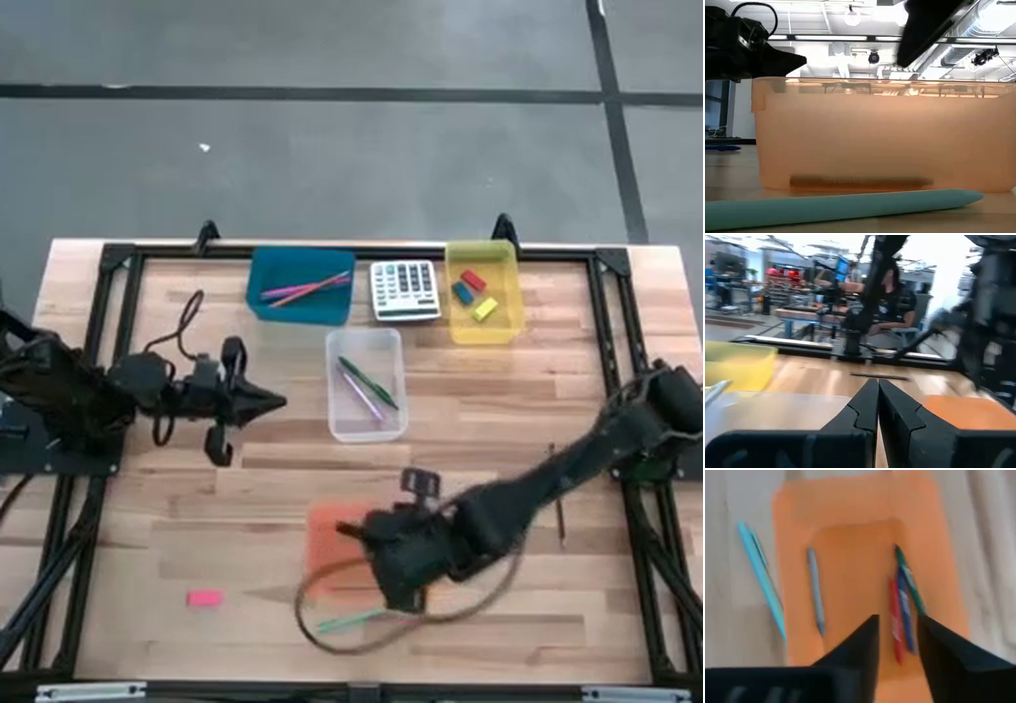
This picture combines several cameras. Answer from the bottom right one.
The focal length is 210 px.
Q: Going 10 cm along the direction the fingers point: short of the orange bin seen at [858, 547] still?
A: yes
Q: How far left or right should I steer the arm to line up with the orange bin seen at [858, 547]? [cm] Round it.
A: 3 left
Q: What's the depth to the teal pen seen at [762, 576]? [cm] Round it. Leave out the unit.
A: 21
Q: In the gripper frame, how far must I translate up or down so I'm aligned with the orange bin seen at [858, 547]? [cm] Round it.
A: 2 up
